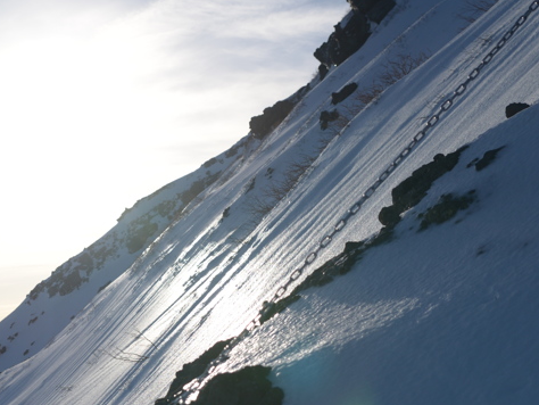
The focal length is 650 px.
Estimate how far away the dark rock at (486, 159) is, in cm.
551.6
